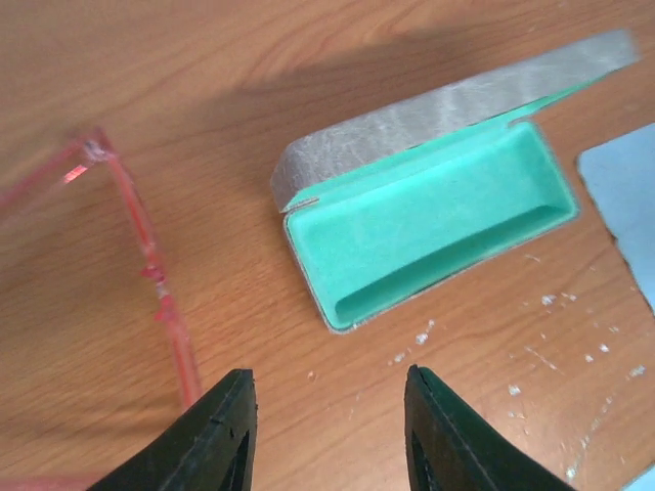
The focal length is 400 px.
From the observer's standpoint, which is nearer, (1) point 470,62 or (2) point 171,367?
(2) point 171,367

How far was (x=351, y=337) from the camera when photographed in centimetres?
20.6

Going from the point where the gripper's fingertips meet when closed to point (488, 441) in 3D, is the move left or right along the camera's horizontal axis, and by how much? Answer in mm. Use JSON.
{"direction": "right", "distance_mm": 23}

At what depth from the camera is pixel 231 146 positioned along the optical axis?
0.214 m

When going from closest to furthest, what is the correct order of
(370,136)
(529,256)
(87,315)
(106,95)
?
(370,136) → (87,315) → (106,95) → (529,256)

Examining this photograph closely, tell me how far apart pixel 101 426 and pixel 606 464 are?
0.857 ft

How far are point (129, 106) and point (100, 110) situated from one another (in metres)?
0.014

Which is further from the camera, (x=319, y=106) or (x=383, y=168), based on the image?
(x=319, y=106)

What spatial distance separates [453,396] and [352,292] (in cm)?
13.5

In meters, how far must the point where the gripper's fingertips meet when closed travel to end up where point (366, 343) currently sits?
0.115

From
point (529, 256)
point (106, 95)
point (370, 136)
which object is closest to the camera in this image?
point (370, 136)

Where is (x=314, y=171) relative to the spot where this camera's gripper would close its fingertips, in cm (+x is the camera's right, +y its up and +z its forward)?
(-0.4, 6.0, 3.8)

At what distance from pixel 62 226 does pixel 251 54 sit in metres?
0.135

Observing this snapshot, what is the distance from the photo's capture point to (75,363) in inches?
7.15

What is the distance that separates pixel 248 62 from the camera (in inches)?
8.85

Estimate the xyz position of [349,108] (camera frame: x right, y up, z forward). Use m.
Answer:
(0.015, 0.079, 0.230)

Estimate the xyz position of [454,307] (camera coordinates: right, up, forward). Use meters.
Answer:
(0.072, -0.033, 0.219)

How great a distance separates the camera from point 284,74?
0.227 meters

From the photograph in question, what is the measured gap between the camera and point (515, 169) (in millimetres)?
240

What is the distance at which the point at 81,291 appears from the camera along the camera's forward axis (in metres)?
0.188

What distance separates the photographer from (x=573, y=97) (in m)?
0.262

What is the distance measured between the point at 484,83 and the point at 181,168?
14.7 centimetres

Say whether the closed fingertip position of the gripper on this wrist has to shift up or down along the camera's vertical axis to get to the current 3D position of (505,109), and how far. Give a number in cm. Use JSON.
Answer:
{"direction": "up", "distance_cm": 8.6}

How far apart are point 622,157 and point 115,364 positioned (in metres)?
0.323

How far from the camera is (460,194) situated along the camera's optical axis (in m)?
0.231

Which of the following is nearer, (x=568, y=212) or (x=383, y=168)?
(x=383, y=168)

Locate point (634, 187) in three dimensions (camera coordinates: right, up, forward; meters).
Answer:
(0.200, 0.038, 0.256)
